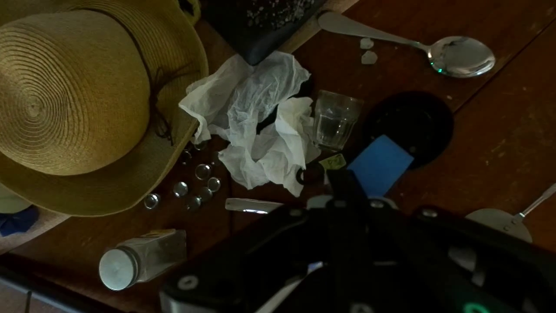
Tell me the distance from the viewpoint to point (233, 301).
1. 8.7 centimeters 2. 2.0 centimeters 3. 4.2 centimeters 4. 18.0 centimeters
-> 1. 8.7 centimeters
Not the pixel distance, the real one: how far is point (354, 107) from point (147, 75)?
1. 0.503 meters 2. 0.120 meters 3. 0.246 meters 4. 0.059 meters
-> 3. 0.246 meters
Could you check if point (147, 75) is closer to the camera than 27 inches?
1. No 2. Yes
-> 2. Yes
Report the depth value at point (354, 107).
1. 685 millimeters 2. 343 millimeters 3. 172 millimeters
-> 2. 343 millimeters
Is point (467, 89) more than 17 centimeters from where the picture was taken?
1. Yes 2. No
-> 1. Yes
